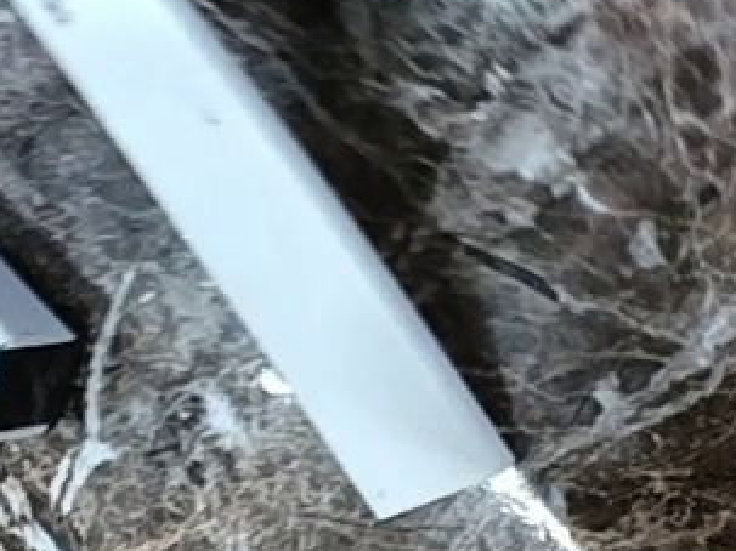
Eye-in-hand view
What is the direct line distance between point [683, 467] and point [246, 379]? Give it in millimeters. Digits only.
82
Check if point [246, 379] is closer to camera than point [258, 163].
No
How far are point [523, 71] and point [559, 304] from each other? Give it in millimeters. Digits only.
36
distance from camera to point [683, 467]? Give it in millimeters. Digits only.
115
What's the camera-distance offset of point [105, 297] beyond point [523, 71]? Give it in millimeters. Digits only.
55
How far is point [559, 304] from me, looking through this camera? Give it in millimeters. Digits only.
124
I'd like the distance from the camera to point [360, 52]. Give it in millimeters. Digits only.
139
Between point [258, 163] and point [360, 52], what's the distance? Give it in millimeters. Digits only.
31
